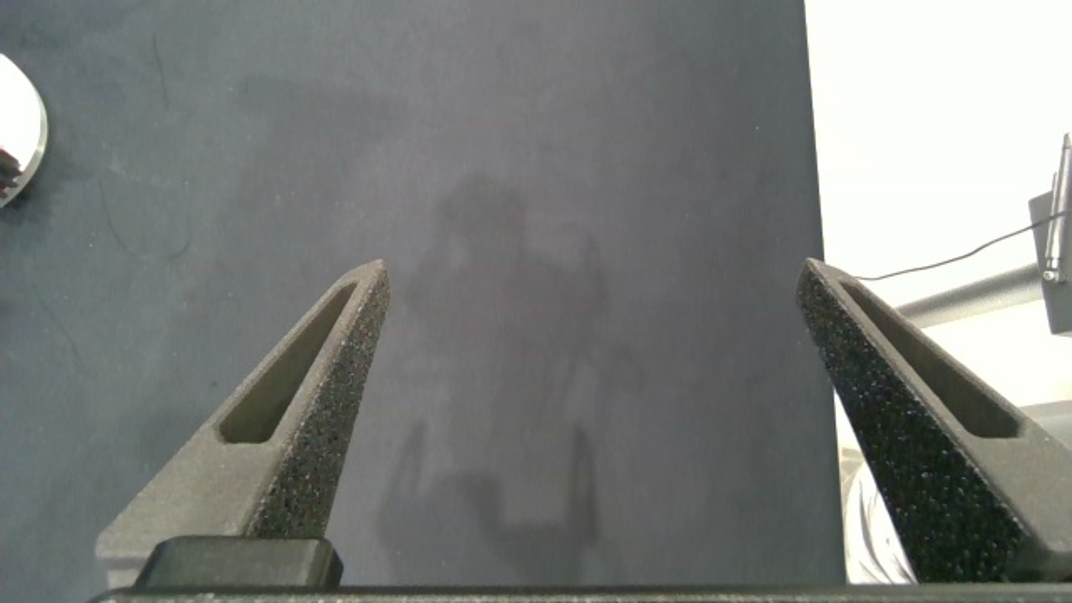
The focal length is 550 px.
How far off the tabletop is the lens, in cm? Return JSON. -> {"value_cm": 34.8}
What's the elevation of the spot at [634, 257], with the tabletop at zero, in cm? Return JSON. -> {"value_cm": 0.0}
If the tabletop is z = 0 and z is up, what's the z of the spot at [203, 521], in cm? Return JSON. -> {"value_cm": 27.1}
